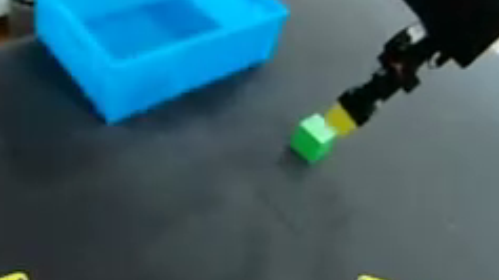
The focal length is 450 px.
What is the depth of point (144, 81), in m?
0.390
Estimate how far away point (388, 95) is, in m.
0.295
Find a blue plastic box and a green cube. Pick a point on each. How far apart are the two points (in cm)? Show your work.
Blue plastic box: pixel (152, 26), depth ≈ 52.1 cm
Green cube: pixel (314, 135), depth ≈ 40.2 cm
Difference in the image plane ≈ 20.4 cm
Depth difference = 52.1 - 40.2 = 11.9 cm
Total distance = sqrt(difference in the image plane^2 + depth difference^2) = sqrt(20.4^2 + 11.9^2) = 23.6 cm
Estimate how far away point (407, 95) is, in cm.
53.9
